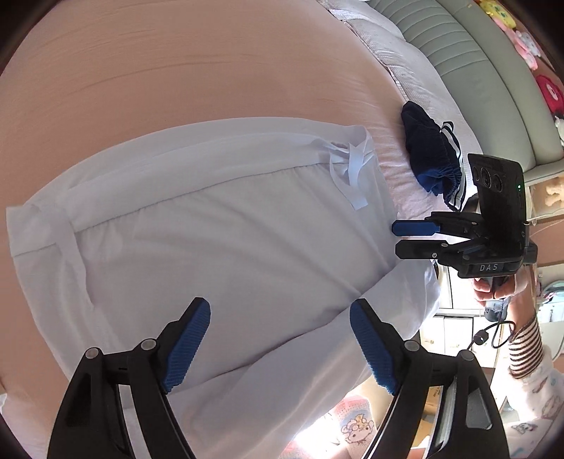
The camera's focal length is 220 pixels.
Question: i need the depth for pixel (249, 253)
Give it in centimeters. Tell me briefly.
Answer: The distance from the camera to pixel (249, 253) is 17cm.

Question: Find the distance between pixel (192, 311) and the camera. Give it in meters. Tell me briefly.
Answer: The camera sees pixel (192, 311) at a depth of 0.09m.

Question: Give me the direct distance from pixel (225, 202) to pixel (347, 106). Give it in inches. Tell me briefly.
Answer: Pixel (225, 202) and pixel (347, 106) sit about 9in from each other.

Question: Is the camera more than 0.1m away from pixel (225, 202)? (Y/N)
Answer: Y

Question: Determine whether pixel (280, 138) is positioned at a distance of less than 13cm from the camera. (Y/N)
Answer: N

